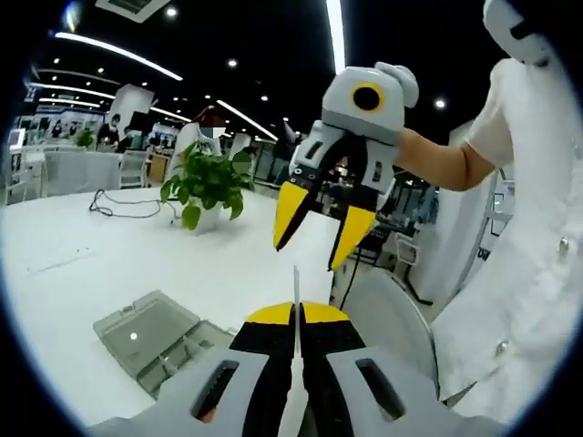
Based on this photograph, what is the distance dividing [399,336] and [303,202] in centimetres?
24.7

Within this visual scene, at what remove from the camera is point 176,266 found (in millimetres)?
403

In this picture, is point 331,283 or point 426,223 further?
point 426,223

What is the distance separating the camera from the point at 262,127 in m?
5.113

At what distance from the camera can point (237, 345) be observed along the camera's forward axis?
0.202 feet

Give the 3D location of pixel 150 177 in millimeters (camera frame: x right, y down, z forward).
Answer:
(-3380, -944, 3458)

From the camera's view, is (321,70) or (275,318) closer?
(275,318)

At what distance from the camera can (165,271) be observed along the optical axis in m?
0.366

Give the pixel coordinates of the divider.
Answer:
[296, 284]

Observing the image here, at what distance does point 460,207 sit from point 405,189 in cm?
300.3

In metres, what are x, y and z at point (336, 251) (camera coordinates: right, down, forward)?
(0.027, 0.022, 0.122)

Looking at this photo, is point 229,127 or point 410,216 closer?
point 410,216

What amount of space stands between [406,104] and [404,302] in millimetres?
291

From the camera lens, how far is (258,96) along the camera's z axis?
12.410ft

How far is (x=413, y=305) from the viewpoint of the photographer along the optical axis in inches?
9.65

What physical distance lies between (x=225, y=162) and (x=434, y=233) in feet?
8.204

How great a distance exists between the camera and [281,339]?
2.71 inches

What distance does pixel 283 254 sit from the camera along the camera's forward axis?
69.3cm
